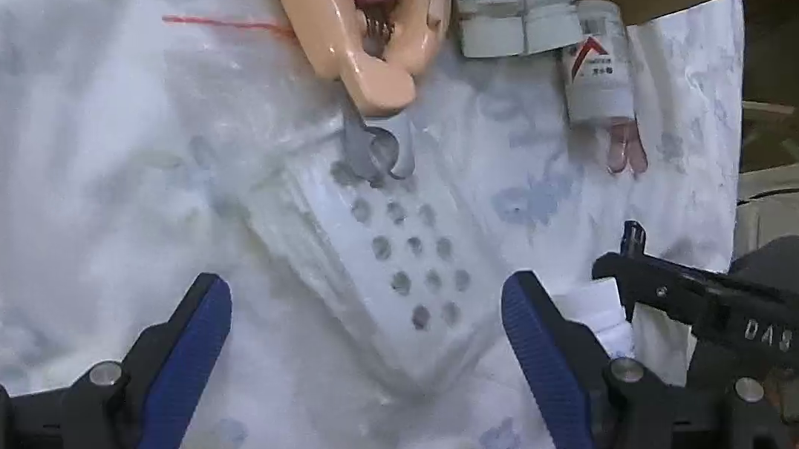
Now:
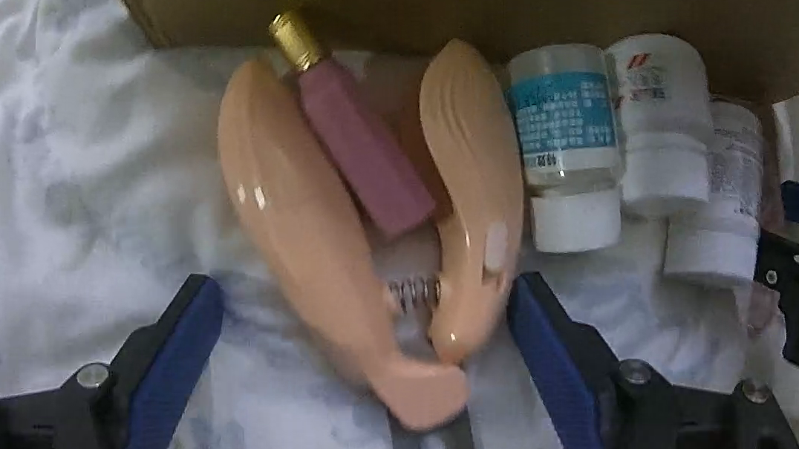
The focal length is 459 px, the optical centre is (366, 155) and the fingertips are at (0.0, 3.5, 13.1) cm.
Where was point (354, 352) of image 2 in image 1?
[332, 52]
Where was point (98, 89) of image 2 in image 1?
out of view
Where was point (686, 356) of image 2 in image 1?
[562, 165]
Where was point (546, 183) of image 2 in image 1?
[469, 11]
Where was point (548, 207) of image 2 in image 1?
[471, 26]
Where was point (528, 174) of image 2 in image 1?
[455, 3]
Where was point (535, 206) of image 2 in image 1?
[462, 19]
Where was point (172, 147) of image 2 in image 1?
out of view
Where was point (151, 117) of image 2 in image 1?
out of view
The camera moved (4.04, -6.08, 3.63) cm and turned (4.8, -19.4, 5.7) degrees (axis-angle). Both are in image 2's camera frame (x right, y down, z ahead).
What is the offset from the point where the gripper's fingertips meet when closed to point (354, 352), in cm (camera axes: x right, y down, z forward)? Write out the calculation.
In image 1: (332, 52)
Lens distortion: small
Without the rotation = (332, 52) rotated by (-4.8, 19.4, -5.7) degrees = (481, 86)
Shift in y = 86 - 352 = -266 px
Pixels from centre = 86 - 155 = -69 px
Depth = (focal length * move down - pixels from centre * move ahead) / shift = (459 * (-6.08) - (-69) * 3.63) / (-266) = (-2790.72 - (-250.47)) / (-266) = -2540.25 / (-266) = 9.5 cm
Right of the camera ~ -0.3 cm
Down from the camera ~ 4.4 cm
From the fingertips = (right, down, depth) - fingertips = (-0.3, 4.4, 9.5) - (0.0, 3.5, 13.1) = (-0.3, 0.9, -3.6) cm
Between the fingers? maybe
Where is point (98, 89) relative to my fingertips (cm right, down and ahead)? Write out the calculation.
In image 1: out of view, so can't triangulate
Estimated depth ~ 11.7 cm
Right of the camera ~ -7.9 cm
Down from the camera ~ -1.9 cm
From the fingertips = (right, down, depth) - fingertips = (-7.9, -1.9, 11.7) - (0.0, 3.5, 13.1) = (-7.9, -5.4, -1.4) cm
Between the fingers? no
